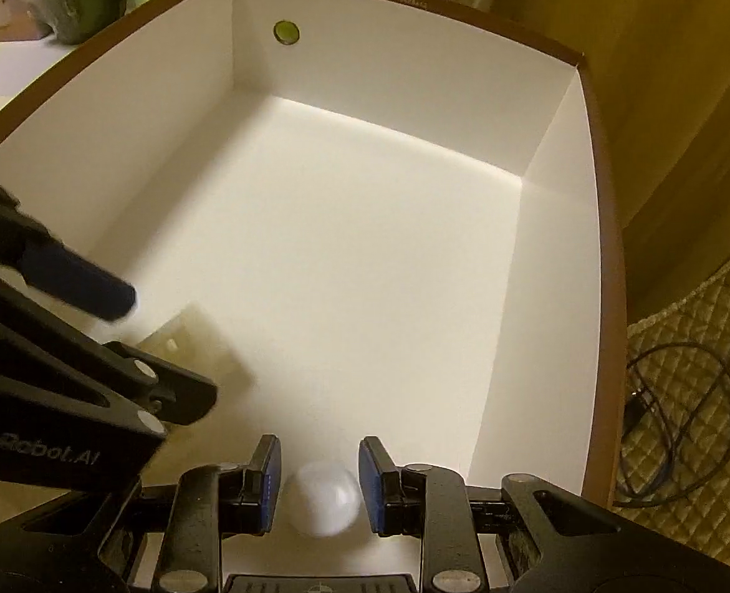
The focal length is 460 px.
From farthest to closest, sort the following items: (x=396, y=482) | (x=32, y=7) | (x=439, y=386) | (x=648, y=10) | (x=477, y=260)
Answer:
(x=648, y=10)
(x=32, y=7)
(x=477, y=260)
(x=439, y=386)
(x=396, y=482)

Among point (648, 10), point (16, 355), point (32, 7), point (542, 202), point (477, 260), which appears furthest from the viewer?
point (648, 10)

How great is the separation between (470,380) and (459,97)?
194mm

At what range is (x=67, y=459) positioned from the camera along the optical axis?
0.066 meters

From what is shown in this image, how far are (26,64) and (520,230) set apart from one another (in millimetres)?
509

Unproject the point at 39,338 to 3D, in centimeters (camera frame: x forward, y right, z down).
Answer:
(7.7, -6.5, 0.7)

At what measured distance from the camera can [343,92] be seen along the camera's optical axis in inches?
12.93

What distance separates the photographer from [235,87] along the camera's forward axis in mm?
347

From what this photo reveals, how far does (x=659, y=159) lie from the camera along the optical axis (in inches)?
20.55

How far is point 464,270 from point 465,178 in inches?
3.34

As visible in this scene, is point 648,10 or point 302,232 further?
point 648,10

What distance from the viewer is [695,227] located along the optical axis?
1.903ft

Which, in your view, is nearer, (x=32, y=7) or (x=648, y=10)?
(x=32, y=7)

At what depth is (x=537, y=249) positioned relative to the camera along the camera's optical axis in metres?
0.244

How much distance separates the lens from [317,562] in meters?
0.179

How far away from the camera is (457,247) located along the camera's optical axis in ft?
0.956

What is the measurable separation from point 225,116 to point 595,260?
0.916ft

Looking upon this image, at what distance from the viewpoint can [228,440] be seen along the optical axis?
0.202 meters

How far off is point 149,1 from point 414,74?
179 mm

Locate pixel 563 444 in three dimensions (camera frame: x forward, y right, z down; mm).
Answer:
(132, 63, 45)

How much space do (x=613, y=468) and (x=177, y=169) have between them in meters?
0.296

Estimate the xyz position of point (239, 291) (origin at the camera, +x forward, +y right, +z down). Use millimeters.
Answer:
(248, -68, -3)
